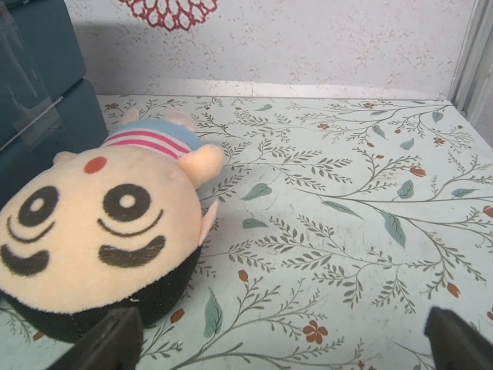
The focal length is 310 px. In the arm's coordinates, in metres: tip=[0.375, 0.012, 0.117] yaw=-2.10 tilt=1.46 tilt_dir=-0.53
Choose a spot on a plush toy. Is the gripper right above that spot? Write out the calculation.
Plush toy: pixel (92, 242)
Where the gripper would land: below the picture
Offset right in the picture ~ -0.096 m
Offset up in the picture ~ 0.054 m
Picture right, in the arm's axes = (cos(yaw), sin(yaw)) = (cos(-2.10), sin(-2.10)) = (-0.505, -0.863)
Picture up, in the arm's axes = (-sin(yaw), cos(yaw)) = (0.863, -0.505)
Move = offset right * picture right + offset up * picture up = -0.096 * (-0.505, -0.863) + 0.054 * (0.863, -0.505) = (0.095, 0.056) m
Goal = tip + move = (0.375, 0.012) + (0.095, 0.056) = (0.470, 0.068) m
Distance to move = sqrt(0.095**2 + 0.056**2) = 0.110 m
Lined up (within 0.02 m)? 0.110 >= 0.02, so no
